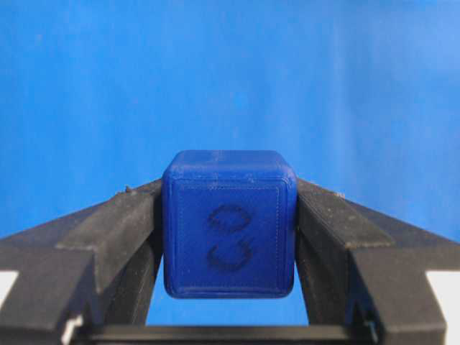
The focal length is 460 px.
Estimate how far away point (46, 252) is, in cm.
9.2
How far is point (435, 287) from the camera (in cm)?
8.5
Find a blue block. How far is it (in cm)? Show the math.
Pixel: (230, 223)
Opposite edges: (162, 224), (295, 224)
Span in the image = 295 - 162 = 133 px
Actual span ≈ 3.8 cm
Depth = focal length × actual span / span in the image = 460 × 3.8 / 133 = 13.1 cm
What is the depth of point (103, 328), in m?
0.086
